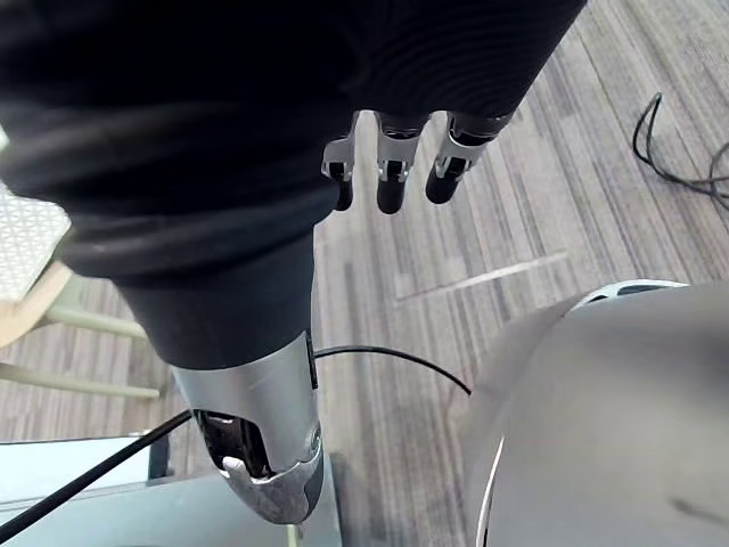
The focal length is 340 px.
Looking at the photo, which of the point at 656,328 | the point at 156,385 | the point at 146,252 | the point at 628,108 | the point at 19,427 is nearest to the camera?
the point at 146,252

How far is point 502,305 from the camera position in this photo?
585 millimetres

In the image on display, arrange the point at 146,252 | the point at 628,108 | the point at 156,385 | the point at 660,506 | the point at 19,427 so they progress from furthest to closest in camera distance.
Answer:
the point at 19,427 → the point at 156,385 → the point at 628,108 → the point at 660,506 → the point at 146,252

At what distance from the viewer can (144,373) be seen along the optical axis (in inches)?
40.89

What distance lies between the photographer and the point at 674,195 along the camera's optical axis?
504 mm

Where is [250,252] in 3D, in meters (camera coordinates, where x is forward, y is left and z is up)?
(0.071, 0.022, 0.007)

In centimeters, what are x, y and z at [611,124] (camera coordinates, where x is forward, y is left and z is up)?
(57.5, -42.1, 27.2)

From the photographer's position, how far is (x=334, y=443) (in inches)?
26.51

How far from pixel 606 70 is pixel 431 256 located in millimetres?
441

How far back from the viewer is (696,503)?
9.0cm

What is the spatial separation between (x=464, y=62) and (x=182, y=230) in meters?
0.069

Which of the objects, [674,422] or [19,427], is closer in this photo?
[674,422]

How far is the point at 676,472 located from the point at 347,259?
70.9 cm

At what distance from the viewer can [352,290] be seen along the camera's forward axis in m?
0.756

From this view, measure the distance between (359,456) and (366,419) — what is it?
65 millimetres

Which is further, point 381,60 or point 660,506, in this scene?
point 660,506

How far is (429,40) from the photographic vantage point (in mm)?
69

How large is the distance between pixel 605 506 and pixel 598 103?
2.333 feet

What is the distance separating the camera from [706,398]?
0.321ft

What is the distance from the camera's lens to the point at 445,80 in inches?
3.21

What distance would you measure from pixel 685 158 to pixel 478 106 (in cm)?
63.0

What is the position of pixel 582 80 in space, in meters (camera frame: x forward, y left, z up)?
(0.621, -0.404, 0.374)

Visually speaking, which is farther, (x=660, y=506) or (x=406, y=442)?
(x=406, y=442)
